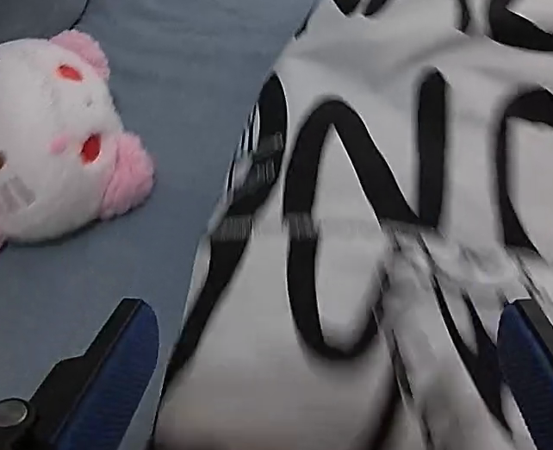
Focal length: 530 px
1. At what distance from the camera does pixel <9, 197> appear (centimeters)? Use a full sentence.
From where the picture was taken, pixel <9, 197> is about 37.1 cm away.
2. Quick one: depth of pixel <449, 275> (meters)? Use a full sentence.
The camera is separated from pixel <449, 275> by 0.176 m.
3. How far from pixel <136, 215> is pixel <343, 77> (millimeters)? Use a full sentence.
A string stretched from pixel <343, 77> to pixel <136, 215> would measure 251 mm.
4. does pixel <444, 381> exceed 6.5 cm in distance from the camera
Yes
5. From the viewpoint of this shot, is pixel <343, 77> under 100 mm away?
No
